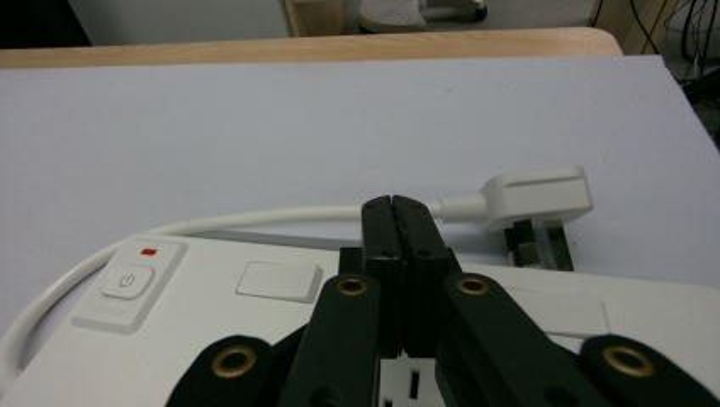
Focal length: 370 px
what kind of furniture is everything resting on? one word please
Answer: table
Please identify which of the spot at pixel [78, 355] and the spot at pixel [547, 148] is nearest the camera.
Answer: spot at pixel [78, 355]
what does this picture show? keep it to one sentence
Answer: a black robot gripper held over a white power strip, with its cord and plug lying behind it on a pale tabletop.
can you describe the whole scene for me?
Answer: a black two-fingered gripper reaches in from the bottom over a white power strip with a power button and a small red light or marker. a white cable curves behind it and ends in a chunky white plug lying near the right side. it all sits on a pale surface with a wooden edge, and there are some dark cables in the background at the top right.
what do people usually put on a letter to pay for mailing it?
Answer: a postage stamp
